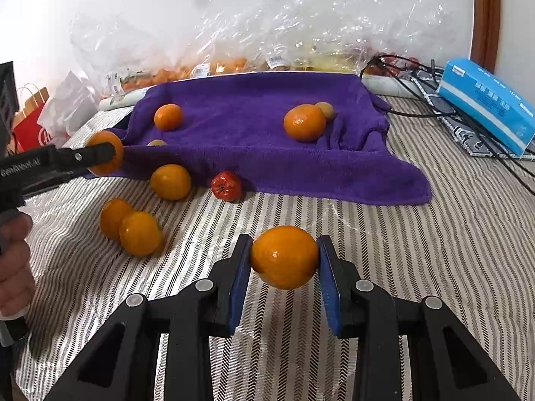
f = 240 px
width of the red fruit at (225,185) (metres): 0.026
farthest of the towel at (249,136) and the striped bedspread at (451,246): towel
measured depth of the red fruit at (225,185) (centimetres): 18.0
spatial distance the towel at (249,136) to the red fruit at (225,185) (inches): 3.7
